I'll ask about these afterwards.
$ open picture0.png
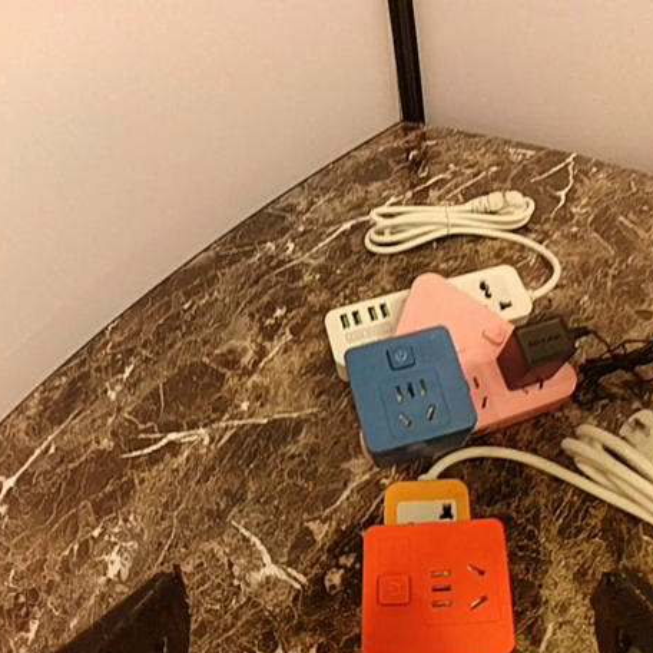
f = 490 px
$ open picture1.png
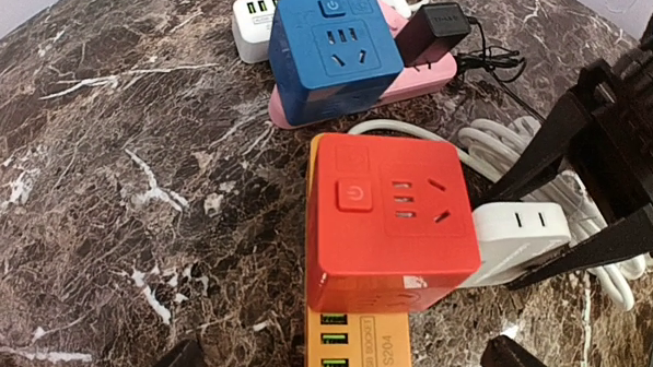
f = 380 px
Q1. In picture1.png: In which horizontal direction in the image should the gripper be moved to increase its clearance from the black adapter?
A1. left

